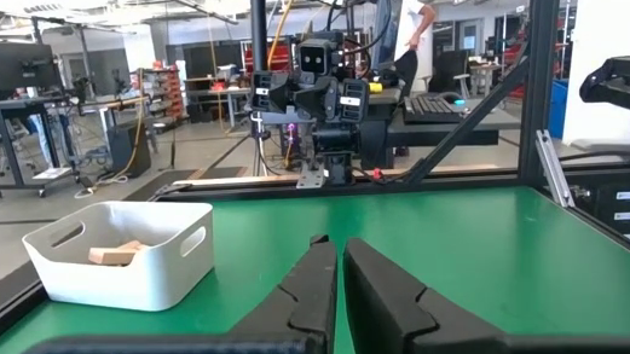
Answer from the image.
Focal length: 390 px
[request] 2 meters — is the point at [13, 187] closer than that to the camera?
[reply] no
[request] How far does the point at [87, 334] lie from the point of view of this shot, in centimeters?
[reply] 36.0 centimeters
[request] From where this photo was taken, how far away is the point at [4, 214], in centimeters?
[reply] 284.5 centimeters
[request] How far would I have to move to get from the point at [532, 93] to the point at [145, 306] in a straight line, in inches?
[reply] 26.3 inches
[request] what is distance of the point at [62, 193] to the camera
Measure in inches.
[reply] 124.5 inches
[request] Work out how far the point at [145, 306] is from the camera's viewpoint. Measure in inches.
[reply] 15.5 inches
